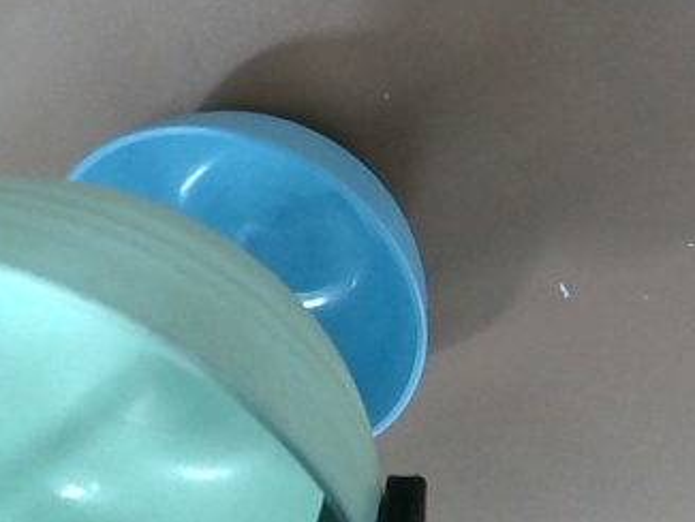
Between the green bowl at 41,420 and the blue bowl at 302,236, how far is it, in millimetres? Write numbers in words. One hundred eighteen millimetres.
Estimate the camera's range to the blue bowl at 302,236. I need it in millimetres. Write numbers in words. Two hundred ninety-six millimetres.
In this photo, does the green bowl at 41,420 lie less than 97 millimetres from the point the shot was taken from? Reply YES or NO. NO.
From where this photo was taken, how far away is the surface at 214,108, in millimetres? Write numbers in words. Three hundred two millimetres.
